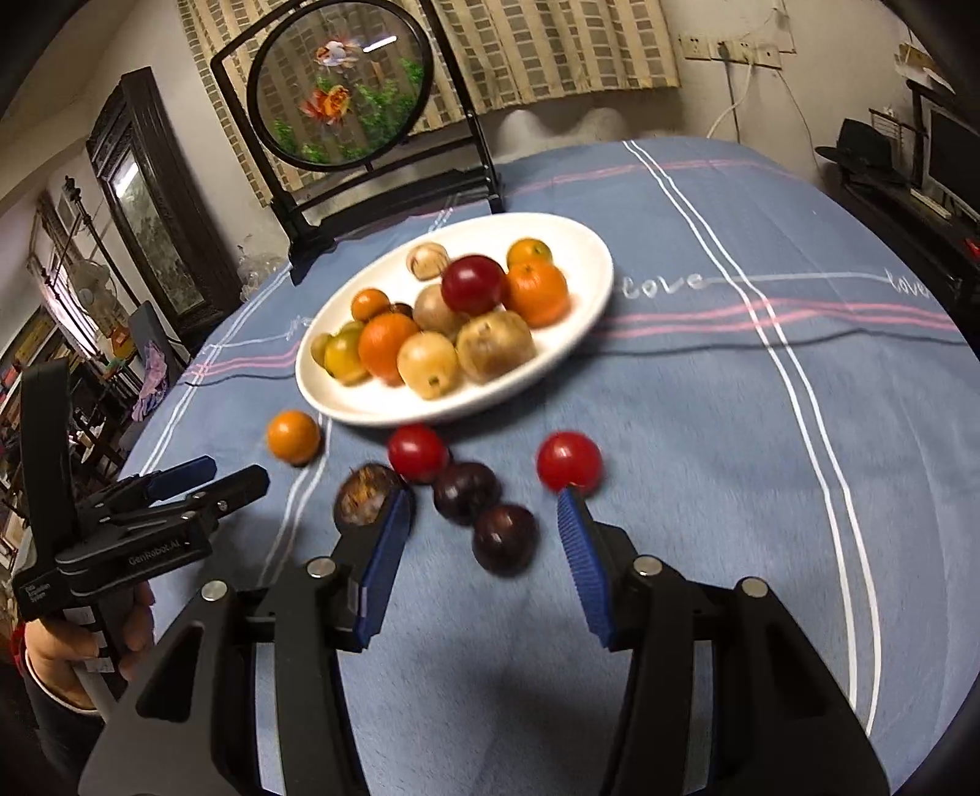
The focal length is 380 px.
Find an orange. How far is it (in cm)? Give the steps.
Location: (386, 330)
Opposite edges: (375, 376), (397, 313)
Span in the image = sqrt((397 - 375)^2 + (376 - 313)^2) = 67 px
Physical span ≈ 4.5 cm
Distance = focal length * physical span / span in the image = 380 * 4.5 / 67 = 25.5 cm
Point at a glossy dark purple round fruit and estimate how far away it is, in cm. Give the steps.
Location: (467, 487)
Opposite edges: (439, 512), (489, 468)
Span in the image = sqrt((489 - 439)^2 + (512 - 468)^2) = 67 px
Physical span ≈ 3.2 cm
Distance = focal length * physical span / span in the image = 380 * 3.2 / 67 = 18.1 cm
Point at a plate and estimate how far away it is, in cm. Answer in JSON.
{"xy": [583, 258], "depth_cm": 26.5}
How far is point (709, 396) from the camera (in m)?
0.175
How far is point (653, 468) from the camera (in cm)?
16.3
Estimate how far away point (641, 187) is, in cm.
35.9
